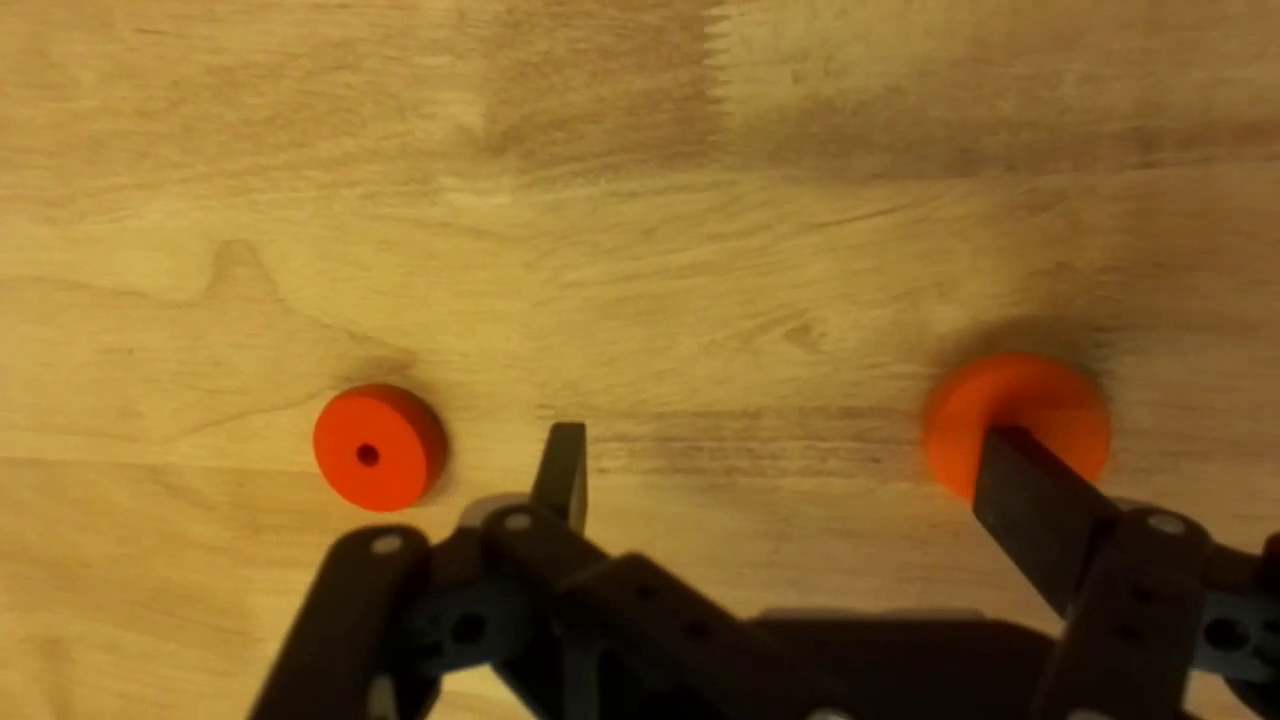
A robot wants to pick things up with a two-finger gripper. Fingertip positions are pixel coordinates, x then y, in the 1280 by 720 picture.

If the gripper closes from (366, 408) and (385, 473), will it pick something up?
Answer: No

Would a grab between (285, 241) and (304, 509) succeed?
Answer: No

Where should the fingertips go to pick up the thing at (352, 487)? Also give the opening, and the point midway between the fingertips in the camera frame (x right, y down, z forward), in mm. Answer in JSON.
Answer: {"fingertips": [[321, 358], [450, 521]], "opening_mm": 58, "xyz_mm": [-72, 22, 207]}

